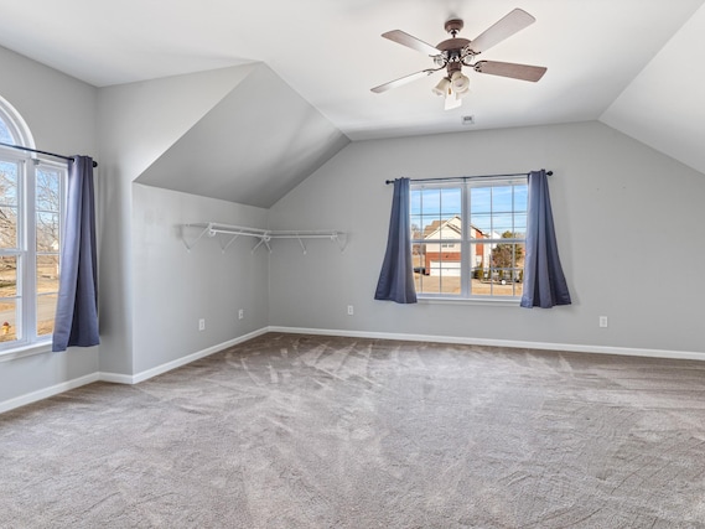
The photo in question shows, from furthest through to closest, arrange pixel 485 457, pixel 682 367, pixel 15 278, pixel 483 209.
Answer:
pixel 483 209 > pixel 682 367 > pixel 15 278 > pixel 485 457

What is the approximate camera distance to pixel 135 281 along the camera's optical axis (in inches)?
144

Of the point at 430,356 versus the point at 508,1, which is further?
the point at 430,356

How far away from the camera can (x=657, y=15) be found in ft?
7.86

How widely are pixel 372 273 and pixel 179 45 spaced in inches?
130

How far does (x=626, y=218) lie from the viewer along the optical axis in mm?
4313

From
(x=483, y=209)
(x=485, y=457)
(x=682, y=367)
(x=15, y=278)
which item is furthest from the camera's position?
(x=483, y=209)

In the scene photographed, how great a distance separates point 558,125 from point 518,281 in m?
1.91

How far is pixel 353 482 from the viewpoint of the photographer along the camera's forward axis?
2.06m

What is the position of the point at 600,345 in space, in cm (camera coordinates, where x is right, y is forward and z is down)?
(288, 443, 93)

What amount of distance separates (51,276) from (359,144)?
3690mm

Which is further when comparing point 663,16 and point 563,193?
point 563,193

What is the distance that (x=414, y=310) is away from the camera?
202 inches

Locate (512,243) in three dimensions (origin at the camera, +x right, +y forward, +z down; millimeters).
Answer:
(2004, 4823, -263)

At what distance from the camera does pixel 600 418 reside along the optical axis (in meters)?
2.76

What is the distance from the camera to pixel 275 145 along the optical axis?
4.37 m

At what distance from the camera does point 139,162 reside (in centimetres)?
359

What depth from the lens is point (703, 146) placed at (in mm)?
3579

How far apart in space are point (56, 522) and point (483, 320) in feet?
14.0

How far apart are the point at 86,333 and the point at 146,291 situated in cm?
58

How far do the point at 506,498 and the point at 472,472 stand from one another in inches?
9.7

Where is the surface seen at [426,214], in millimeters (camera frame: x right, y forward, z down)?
(994, 5172, -658)

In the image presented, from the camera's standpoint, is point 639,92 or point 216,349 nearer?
point 639,92
